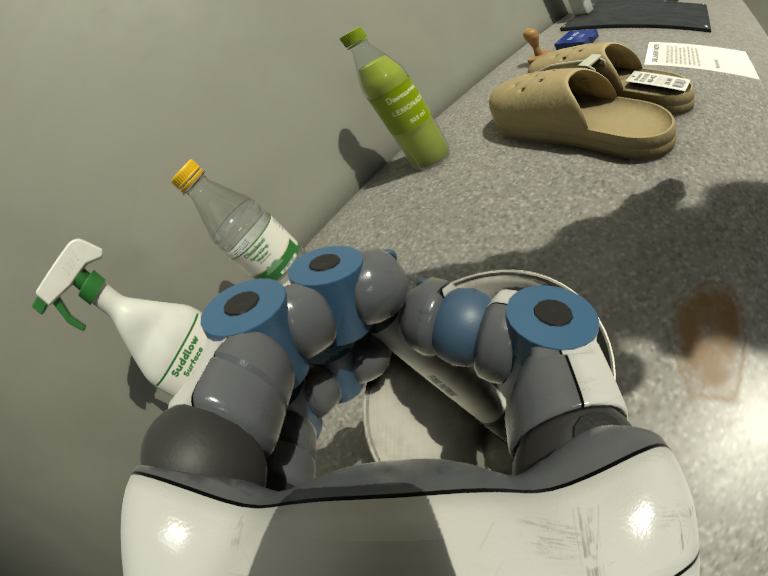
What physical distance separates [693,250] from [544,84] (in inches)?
9.26

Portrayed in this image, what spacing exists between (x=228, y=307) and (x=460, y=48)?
68.2 centimetres

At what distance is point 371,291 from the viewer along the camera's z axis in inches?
3.27

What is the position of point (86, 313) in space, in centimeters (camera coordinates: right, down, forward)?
(-42.9, 3.7, 32.4)

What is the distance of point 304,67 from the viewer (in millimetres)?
387

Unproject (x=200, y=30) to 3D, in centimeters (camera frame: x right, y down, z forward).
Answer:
(-24.6, -34.6, 28.5)

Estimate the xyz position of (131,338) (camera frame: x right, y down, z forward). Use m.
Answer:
(-0.265, 0.053, 0.263)

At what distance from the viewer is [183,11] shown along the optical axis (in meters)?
0.257

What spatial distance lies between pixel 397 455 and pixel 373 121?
0.501 meters

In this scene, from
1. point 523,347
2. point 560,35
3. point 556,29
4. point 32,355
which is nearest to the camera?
point 523,347

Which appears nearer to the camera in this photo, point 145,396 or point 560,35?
point 145,396

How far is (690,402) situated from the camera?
0.119 meters

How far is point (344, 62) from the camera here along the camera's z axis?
0.415 metres

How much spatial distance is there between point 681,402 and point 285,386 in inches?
8.25

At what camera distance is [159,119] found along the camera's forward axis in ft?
1.011

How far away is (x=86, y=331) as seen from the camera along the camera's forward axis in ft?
1.080

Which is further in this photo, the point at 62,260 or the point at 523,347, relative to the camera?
the point at 62,260

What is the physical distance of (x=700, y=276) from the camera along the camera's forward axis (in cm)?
15.1

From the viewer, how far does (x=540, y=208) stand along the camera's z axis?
27.6 centimetres

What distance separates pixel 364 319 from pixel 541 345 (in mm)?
46

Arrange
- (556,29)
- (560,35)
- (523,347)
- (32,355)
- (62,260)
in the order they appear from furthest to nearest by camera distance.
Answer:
(556,29)
(560,35)
(32,355)
(62,260)
(523,347)

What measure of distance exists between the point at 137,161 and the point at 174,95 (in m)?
0.099

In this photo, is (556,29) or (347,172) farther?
(556,29)
